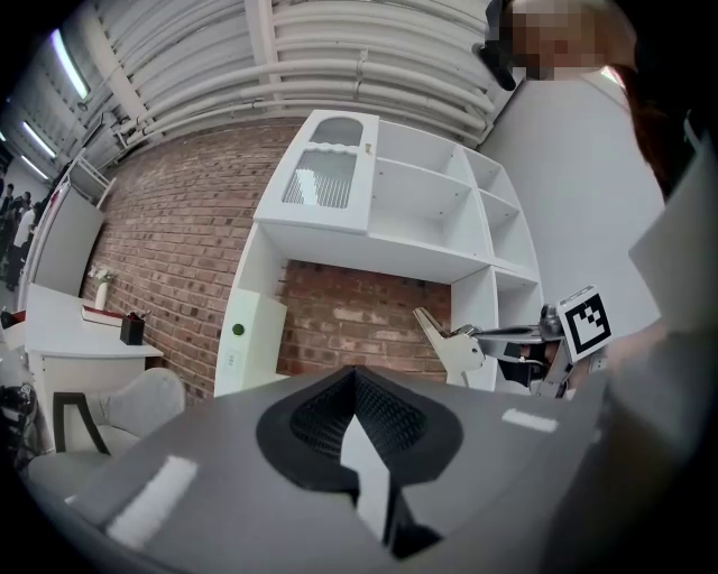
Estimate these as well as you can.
The distance between the lens and the clip at pixel [447, 341] is 0.23 m.
In this photo, of the spot at [425, 259] and the spot at [362, 350], the more distant one is the spot at [362, 350].
The z-distance from the camera to the spot at [248, 148] is 0.89 m.
From the viewpoint of this photo, the spot at [444, 168] is 0.74 m away.
The spot at [419, 136] lies at roughly 0.63 m from the camera.
The photo places the spot at [298, 307] at a depth of 0.66 m.
